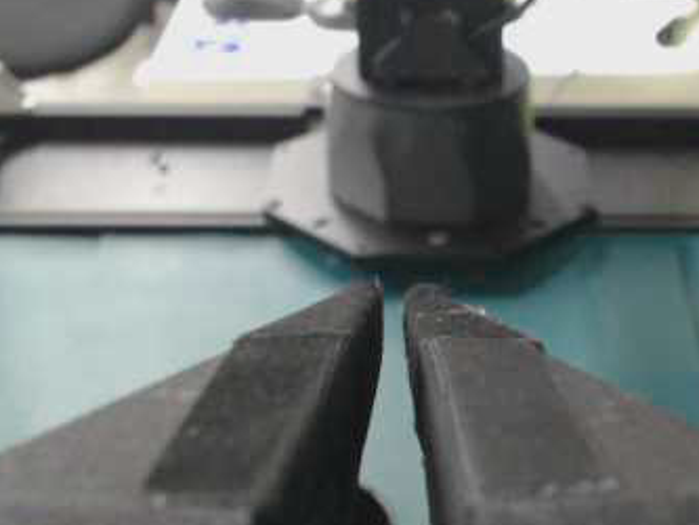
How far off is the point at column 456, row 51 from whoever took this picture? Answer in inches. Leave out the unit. 28.8
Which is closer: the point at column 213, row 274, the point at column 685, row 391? point at column 685, row 391
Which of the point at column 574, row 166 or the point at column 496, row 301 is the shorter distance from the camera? point at column 496, row 301
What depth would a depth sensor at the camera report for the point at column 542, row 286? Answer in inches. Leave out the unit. 29.9
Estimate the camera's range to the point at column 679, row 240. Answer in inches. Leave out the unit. 31.5
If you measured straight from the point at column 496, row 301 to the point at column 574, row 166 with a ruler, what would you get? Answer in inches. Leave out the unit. 6.1
